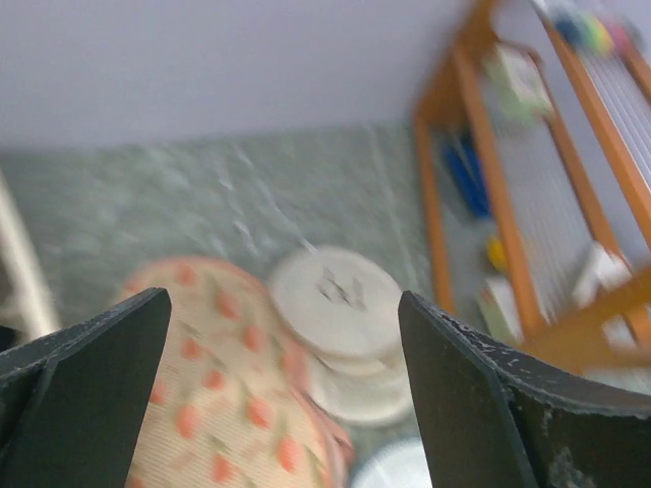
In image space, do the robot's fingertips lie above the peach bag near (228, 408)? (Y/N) Y.
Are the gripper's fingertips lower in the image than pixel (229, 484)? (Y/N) N.
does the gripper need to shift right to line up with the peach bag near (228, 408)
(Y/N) N.
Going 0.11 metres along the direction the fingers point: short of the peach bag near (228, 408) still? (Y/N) N.
